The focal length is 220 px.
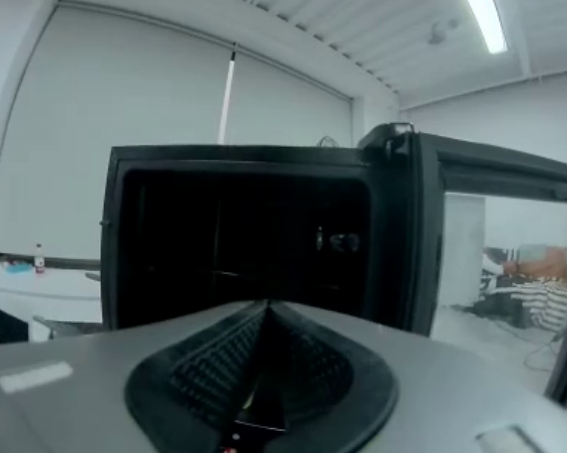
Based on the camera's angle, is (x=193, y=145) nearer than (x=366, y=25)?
Yes

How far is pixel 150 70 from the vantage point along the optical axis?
1.380m

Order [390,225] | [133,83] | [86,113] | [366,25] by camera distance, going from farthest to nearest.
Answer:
[366,25]
[133,83]
[86,113]
[390,225]

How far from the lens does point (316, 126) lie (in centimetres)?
243.9

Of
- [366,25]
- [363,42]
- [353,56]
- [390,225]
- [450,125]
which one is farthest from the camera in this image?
[450,125]

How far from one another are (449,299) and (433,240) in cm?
8.6

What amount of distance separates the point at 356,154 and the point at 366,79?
3.158 m

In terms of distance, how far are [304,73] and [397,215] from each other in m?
2.685

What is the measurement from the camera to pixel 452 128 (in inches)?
100.73

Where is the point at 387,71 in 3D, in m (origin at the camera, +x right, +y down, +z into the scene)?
(1.452, -2.041, 2.443)

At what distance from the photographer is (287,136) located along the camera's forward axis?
2246 millimetres

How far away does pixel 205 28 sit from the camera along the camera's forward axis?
1.500 m

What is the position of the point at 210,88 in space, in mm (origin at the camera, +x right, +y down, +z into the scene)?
(-656, -1248, 1714)

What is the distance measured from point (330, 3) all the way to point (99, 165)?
2.478m

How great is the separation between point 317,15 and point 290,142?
4.503 feet

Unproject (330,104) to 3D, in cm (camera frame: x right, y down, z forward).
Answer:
(62.2, -152.8, 253.1)

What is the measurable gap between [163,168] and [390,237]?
27.3cm

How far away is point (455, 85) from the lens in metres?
2.321

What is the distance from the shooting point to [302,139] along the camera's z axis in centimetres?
235.8

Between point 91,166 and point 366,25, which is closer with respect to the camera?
point 91,166

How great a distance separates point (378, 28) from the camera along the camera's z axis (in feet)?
5.603

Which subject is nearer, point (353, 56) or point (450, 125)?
point (353, 56)

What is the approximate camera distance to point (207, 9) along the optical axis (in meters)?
1.289
